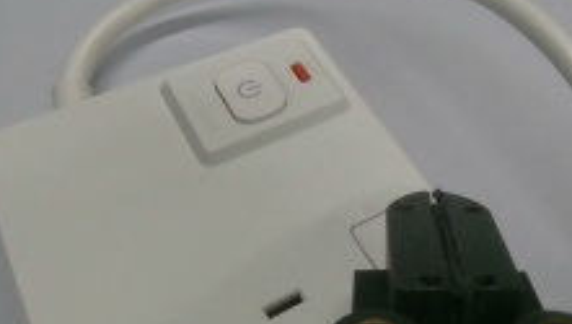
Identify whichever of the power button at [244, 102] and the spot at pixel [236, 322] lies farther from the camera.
power button at [244, 102]

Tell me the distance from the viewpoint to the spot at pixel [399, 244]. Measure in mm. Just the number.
85

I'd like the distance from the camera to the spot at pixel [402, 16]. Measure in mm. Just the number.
196

